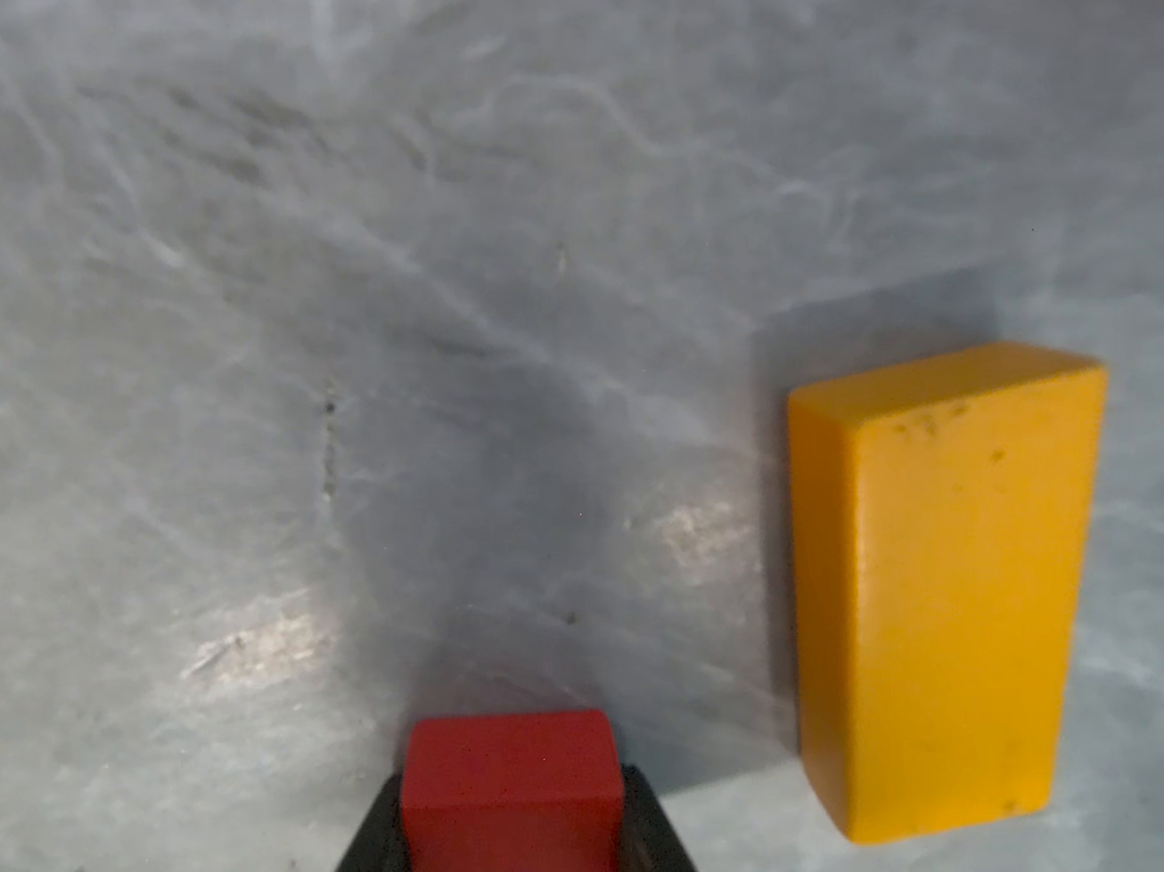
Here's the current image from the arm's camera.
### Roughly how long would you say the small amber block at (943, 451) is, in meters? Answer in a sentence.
At full length, the small amber block at (943, 451) measures close to 0.061 m.

